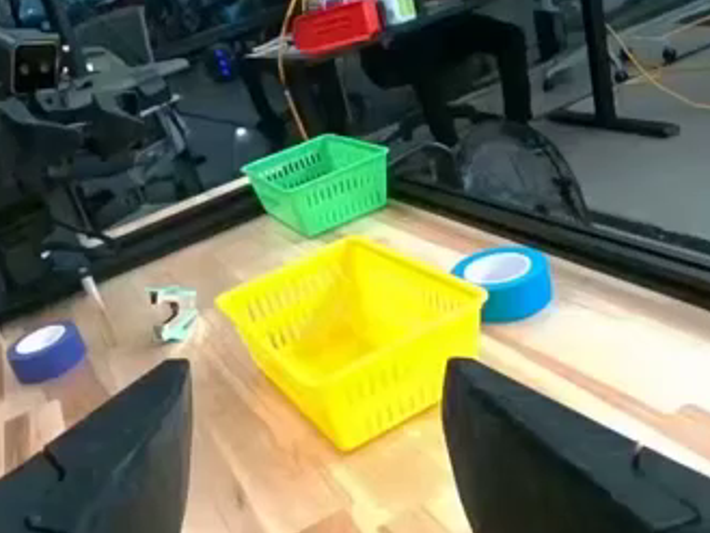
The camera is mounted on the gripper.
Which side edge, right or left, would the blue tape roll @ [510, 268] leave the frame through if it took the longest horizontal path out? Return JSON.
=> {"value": "left"}
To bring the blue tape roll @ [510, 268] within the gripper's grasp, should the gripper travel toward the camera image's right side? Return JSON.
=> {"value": "yes"}
